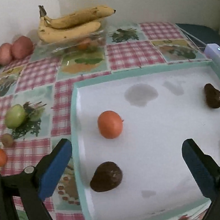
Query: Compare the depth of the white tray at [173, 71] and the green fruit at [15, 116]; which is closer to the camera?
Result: the green fruit
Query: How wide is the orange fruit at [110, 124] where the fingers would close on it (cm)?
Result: approx. 3.5 centimetres
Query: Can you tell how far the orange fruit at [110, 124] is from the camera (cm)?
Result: approx. 18.4 centimetres
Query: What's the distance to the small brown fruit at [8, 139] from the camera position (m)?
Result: approx. 0.184 metres
